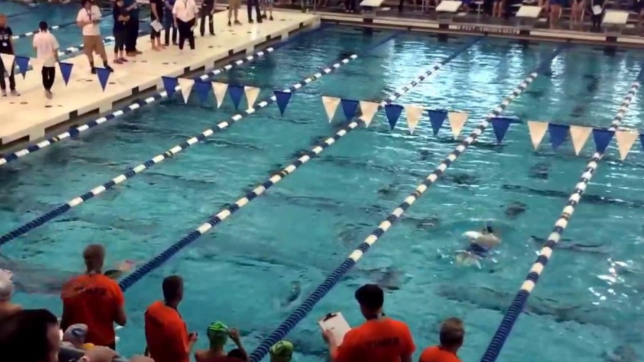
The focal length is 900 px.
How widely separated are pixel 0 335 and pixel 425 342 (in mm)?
4621

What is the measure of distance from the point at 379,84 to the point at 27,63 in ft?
16.9

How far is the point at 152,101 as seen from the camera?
12.1 m

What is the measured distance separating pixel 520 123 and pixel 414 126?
2.04 meters

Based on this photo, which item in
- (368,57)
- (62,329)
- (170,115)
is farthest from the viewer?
(368,57)

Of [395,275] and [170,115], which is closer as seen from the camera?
[395,275]

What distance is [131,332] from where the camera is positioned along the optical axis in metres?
6.29

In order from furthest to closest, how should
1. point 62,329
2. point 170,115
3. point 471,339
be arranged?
1. point 170,115
2. point 471,339
3. point 62,329

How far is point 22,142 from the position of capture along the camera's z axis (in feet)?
32.7

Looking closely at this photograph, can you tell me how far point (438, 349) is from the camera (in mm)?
4034

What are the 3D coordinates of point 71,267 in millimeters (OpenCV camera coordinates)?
(-2007, 696, 7154)

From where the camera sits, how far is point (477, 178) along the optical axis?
9496mm

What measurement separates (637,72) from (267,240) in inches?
352

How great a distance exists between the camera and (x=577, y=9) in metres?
17.3

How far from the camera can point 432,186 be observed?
9.23 metres

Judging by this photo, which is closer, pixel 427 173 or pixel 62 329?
pixel 62 329

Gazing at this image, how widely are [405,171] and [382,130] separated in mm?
1580

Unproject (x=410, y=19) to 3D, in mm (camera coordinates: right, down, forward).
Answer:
(1736, -3169, 17750)

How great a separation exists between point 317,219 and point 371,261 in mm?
996

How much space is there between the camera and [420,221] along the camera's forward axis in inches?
327

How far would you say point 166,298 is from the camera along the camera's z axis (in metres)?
4.51

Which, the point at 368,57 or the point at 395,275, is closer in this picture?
the point at 395,275

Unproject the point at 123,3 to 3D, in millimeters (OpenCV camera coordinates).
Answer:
(-2891, -2576, 13023)
